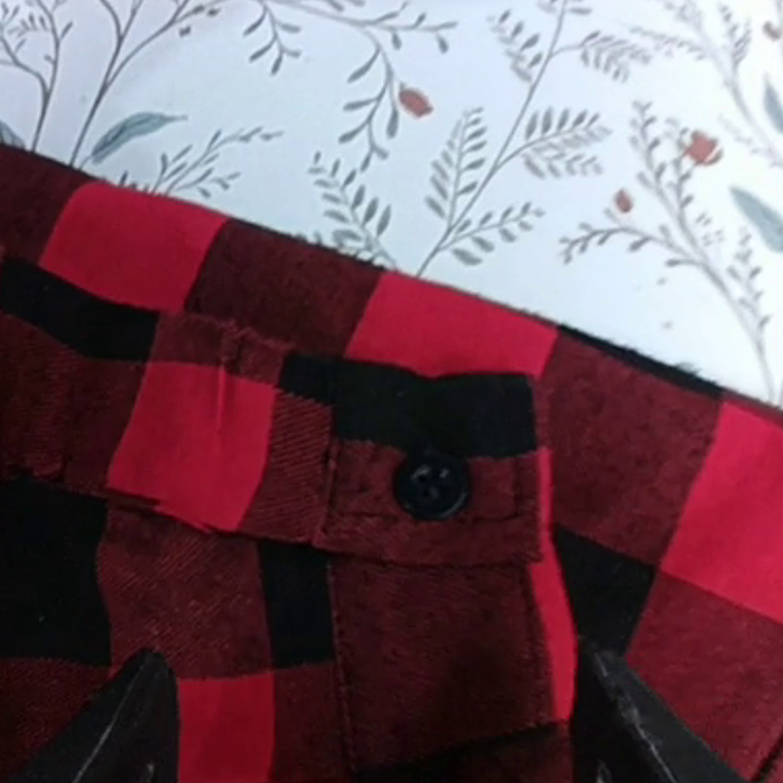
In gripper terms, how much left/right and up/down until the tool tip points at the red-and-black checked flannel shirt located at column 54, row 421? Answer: 0.067 m to the left and 0.011 m up
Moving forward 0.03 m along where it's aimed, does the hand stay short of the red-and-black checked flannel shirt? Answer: Yes
